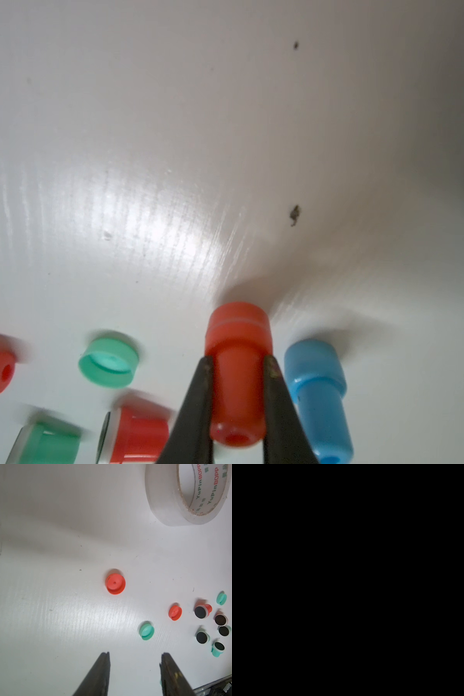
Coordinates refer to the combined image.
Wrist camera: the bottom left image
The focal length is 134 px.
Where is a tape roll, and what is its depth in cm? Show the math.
Location: (171, 511)
Edges: (146, 495), (227, 495)
Apparent size = 227 − 146 = 81 px
Physical size ≈ 10.1 cm
Depth = focal length × physical size / apparent size = 134 × 10.1 / 81 = 16.7 cm
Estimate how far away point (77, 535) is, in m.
0.15
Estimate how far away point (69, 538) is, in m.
0.14
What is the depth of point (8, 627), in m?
0.14
